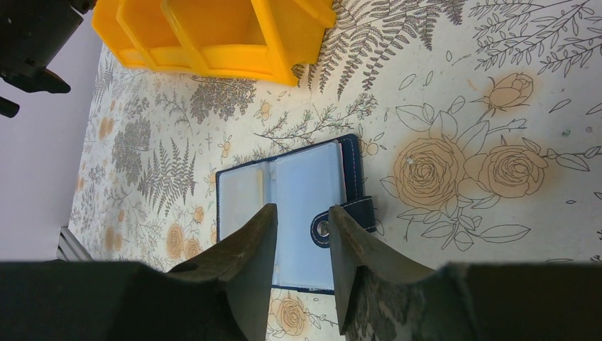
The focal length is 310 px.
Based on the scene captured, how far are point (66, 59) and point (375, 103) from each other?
0.734 meters

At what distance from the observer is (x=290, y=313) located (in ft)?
0.746

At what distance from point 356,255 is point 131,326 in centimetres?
6.0

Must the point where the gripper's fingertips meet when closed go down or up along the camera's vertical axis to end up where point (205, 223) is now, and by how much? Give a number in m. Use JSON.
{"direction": "down", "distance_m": 0.032}

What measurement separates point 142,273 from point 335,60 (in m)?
0.221

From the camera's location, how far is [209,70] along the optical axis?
0.889ft

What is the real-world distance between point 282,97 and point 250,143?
0.172 ft

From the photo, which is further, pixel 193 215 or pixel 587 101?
pixel 193 215

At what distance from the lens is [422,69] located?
0.602ft

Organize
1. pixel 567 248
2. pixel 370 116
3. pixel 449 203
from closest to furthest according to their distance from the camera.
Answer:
pixel 567 248 < pixel 449 203 < pixel 370 116

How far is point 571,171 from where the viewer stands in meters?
0.134

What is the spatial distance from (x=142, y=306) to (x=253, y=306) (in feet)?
0.172

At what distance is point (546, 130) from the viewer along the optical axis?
14.1cm

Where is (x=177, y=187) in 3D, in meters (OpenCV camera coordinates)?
(-0.149, 0.015, 0.361)

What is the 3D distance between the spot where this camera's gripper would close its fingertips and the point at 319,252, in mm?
67

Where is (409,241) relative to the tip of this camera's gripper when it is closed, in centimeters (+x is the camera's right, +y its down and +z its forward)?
(6.2, 2.0, 2.7)

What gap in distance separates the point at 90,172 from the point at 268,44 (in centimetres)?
57.0

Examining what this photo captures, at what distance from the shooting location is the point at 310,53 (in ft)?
0.751

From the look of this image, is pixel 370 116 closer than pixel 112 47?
Yes

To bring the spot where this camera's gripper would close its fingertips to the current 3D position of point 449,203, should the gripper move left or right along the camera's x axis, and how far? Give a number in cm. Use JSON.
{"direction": "right", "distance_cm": 7.9}

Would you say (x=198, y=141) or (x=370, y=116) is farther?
(x=198, y=141)

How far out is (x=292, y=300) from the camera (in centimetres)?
22.7

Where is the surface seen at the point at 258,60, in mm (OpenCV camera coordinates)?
(-33, -82, 221)

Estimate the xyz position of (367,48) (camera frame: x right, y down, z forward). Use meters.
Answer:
(0.044, -0.086, 0.210)

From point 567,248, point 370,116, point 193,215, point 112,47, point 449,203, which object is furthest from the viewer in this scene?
point 112,47

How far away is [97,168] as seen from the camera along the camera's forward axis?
0.574 metres

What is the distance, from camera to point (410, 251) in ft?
0.576
